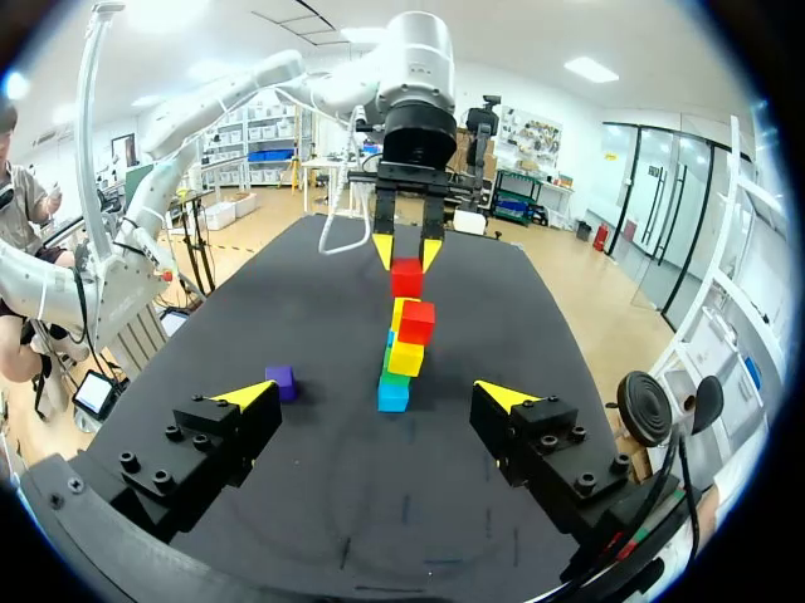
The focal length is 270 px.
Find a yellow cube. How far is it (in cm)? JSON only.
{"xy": [406, 358], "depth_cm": 24.4}
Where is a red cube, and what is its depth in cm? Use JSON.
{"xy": [418, 320], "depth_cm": 23.5}
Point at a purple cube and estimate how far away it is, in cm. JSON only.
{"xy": [274, 373], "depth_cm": 27.1}
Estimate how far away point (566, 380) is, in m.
0.32
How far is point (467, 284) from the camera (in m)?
0.52
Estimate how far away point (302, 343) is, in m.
0.36
